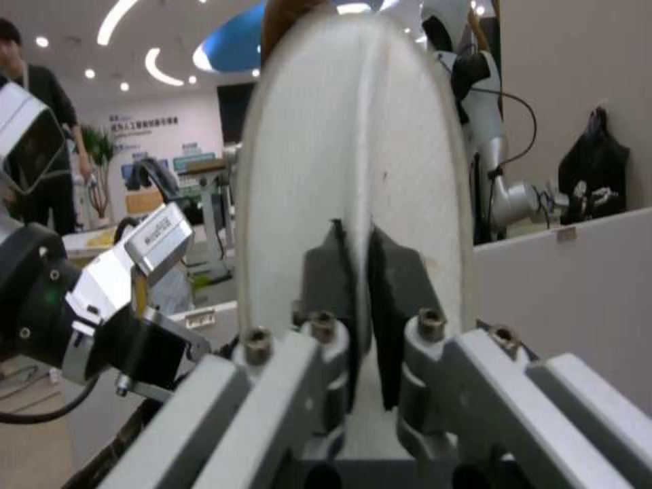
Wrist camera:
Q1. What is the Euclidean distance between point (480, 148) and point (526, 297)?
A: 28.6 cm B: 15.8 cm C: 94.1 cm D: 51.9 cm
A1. D

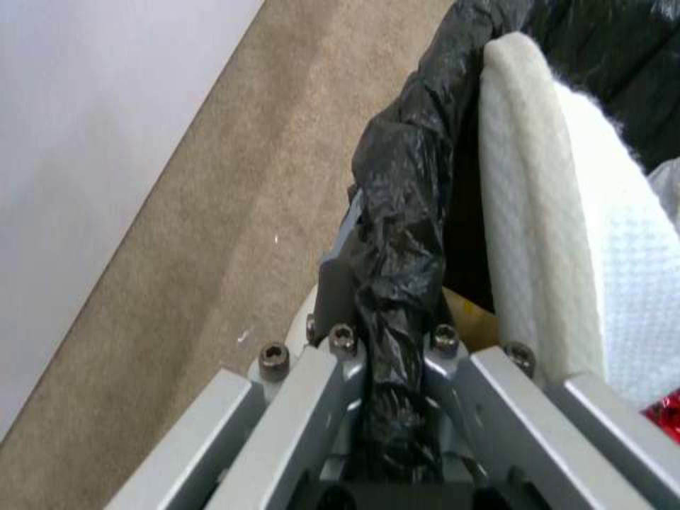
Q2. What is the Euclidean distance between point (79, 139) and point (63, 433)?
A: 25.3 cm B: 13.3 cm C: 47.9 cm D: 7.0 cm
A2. A

